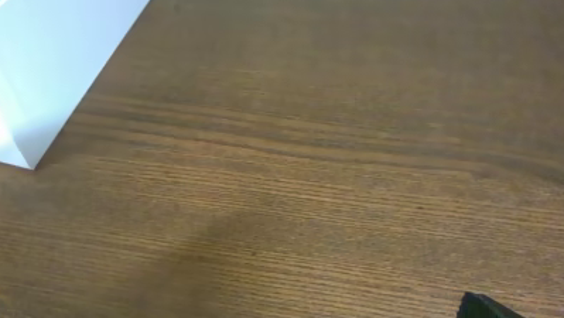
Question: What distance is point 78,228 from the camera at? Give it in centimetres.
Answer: roughly 23.6 centimetres

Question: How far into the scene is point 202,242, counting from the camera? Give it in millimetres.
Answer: roughly 236 millimetres

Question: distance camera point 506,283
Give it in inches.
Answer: roughly 9.3 inches

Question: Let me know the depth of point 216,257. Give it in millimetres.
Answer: roughly 232 millimetres

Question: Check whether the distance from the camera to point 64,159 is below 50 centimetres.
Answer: yes

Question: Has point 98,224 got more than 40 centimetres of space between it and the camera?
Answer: no

